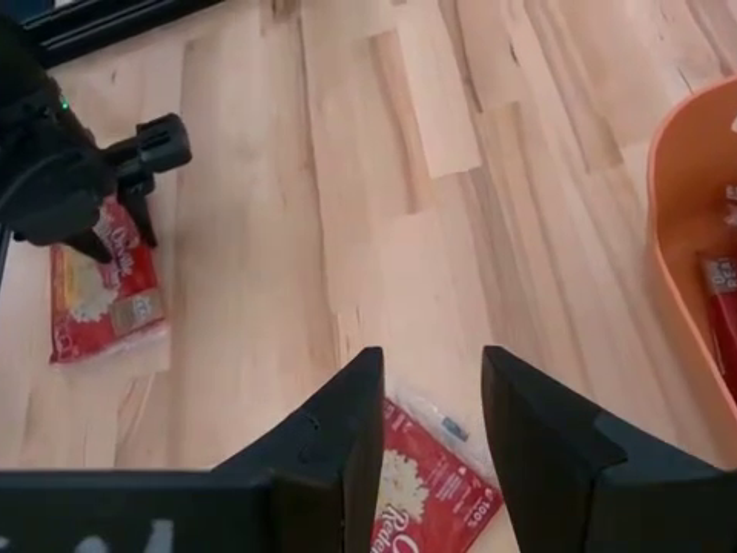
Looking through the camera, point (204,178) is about 467 mm away.
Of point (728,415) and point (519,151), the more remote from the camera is point (519,151).
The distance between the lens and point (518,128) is 386 mm.
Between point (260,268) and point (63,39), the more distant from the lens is point (63,39).
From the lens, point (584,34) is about 401 mm away.
